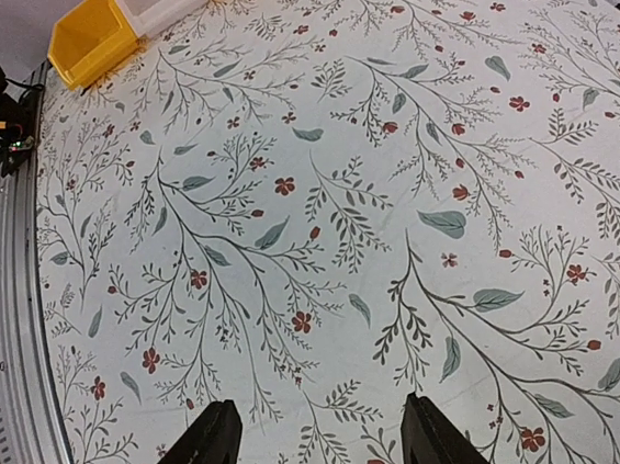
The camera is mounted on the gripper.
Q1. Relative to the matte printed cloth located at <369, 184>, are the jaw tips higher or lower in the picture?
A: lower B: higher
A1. A

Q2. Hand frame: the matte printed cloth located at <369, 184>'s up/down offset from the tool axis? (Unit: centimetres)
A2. Up: 0.1 cm.

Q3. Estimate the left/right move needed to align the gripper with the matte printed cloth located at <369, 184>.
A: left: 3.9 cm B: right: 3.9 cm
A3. B

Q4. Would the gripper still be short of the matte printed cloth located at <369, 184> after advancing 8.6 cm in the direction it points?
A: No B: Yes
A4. B

